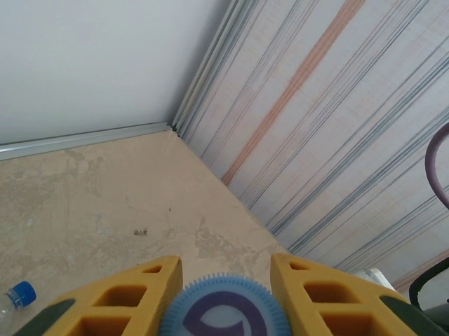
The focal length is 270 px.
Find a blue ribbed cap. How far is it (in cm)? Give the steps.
Position in the image: (224, 311)
Edges: (169, 305), (280, 305)
Span in the image = 280 - 169 = 111 px
Real span ≈ 2.8 cm
Depth = focal length · real span / span in the image = 270 · 2.8 / 111 = 6.8 cm
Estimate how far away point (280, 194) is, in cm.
79.9
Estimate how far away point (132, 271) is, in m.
0.08
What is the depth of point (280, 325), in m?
0.07
